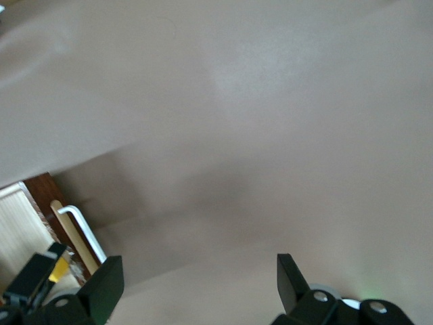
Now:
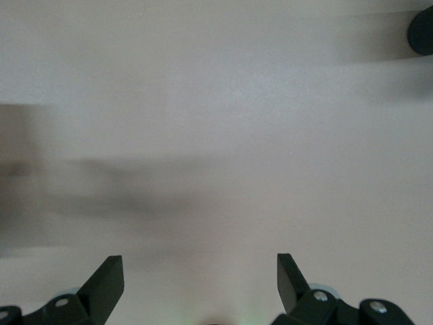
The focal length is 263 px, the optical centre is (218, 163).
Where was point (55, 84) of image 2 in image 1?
[118, 129]
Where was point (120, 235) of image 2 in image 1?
[220, 245]
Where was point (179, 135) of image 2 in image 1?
[246, 135]
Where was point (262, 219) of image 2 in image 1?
[350, 186]
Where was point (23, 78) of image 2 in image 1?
[88, 134]
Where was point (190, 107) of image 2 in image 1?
[248, 104]
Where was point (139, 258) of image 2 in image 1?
[244, 260]
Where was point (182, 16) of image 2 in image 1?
[213, 20]
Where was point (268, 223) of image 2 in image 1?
[357, 188]
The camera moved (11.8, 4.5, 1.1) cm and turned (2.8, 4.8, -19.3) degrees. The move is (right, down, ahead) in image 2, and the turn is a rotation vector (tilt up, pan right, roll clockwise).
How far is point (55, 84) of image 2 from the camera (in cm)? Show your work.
In image 1: (118, 129)
Lens distortion: small
Without the rotation = (118, 129) rotated by (-2.8, -4.8, 19.3) degrees = (109, 105)
Parallax in x = 109 - 55 = 54 px
Pixels from centre = 109 - 218 = -109 px
Depth = (focal length × move right - pixels from centre × move ahead) / parallax = (263 × 11.8 - (-109) × 1.1) / 54 = (3103.4 - (-119.9)) / 54 = 3223.3 / 54 = 59.7 cm
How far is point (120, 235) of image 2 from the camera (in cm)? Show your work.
In image 1: (220, 245)
Lens distortion: small
Without the rotation = (220, 245) rotated by (-2.8, -4.8, 19.3) degrees = (168, 252)
Parallax in x = 168 - 120 = 48 px
Pixels from centre = 168 - 218 = -50 px
Depth = (focal length × move right - pixels from centre × move ahead) / parallax = (263 × 11.8 - (-50) × 1.1) / 48 = (3103.4 - (-55)) / 48 = 3158.4 / 48 = 65.8 cm
